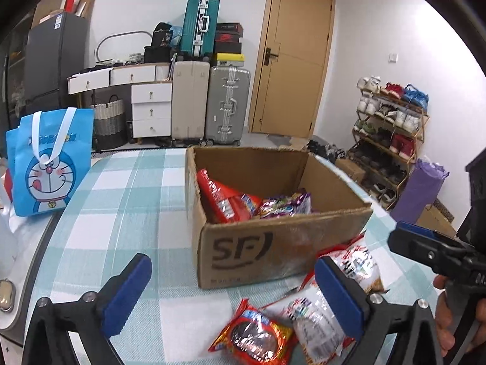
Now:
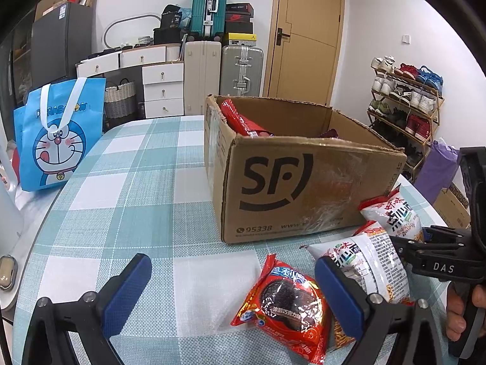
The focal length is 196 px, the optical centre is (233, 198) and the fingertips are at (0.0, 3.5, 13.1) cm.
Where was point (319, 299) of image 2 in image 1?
[279, 337]
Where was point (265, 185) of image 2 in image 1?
[231, 254]
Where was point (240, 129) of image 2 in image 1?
[212, 206]
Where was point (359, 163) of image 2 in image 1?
[318, 230]
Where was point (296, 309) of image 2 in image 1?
[259, 344]
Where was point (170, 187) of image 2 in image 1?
[155, 231]
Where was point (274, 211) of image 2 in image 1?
[242, 268]
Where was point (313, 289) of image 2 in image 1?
[275, 330]
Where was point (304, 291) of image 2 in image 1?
[267, 331]
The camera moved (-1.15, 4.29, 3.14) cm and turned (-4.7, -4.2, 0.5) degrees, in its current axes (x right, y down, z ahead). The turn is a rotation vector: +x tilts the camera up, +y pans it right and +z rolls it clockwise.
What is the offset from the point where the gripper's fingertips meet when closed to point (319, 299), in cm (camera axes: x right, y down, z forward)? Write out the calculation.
In image 1: (279, 337)
Lens distortion: too large to triangulate
Depth by eye ≈ 11.6 cm
Right of the camera ≈ 6.1 cm
Down from the camera ≈ 7.2 cm
Offset = (right, down, depth) − fingertips = (6.1, 7.2, 11.6) − (0.0, 3.5, 13.1) = (6.1, 3.7, -1.5) cm
Would closing now pinch that exact spot? no
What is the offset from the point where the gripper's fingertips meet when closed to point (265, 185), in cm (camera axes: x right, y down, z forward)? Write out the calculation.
In image 1: (231, 254)
Lens distortion: small
With the camera's turn undone = (231, 254) rotated by (4.7, 4.2, -0.5) degrees = (246, 237)
Shift in y = 237 − 185 = 52 px
Pixels from centre = 237 − 198 = 39 px
Depth = (focal length × move down − pixels from centre × move ahead) / shift = (196 × 4.29 − 39 × 3.14) / 52 = (840.84 − 122.46) / 52 = 718.38 / 52 = 13.8 cm
Right of the camera = (x − centre x) × depth / focal length = (265 − 233) × 13.8 / 196 = 2.3 cm
Down from the camera = (y − centre y) × depth / focal length = (185 − 198) × 13.8 / 196 = -0.9 cm
Offset = (right, down, depth) − fingertips = (2.3, -0.9, 13.8) − (0.0, 3.5, 13.1) = (2.3, -4.4, 0.7) cm
Would closing now pinch that exact spot? no
